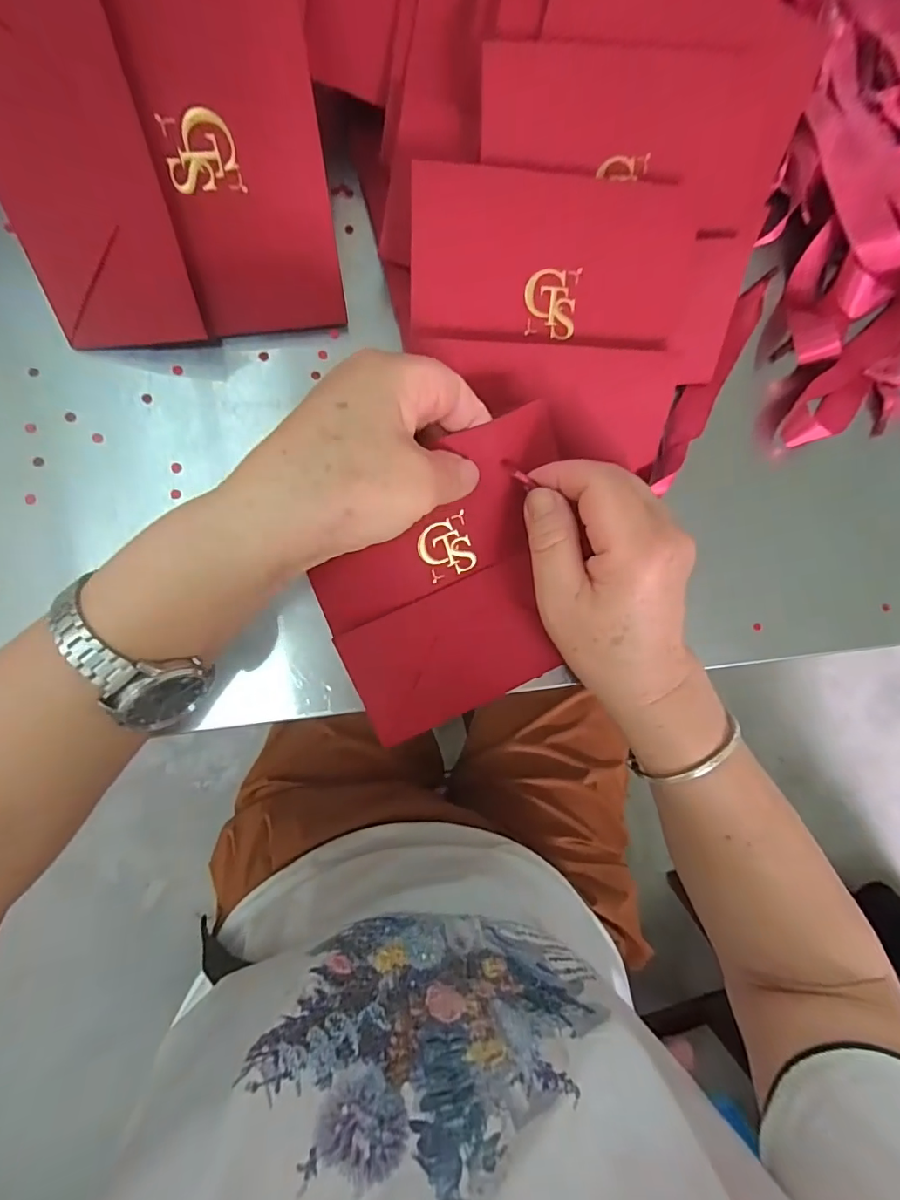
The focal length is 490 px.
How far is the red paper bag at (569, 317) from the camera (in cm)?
25.0
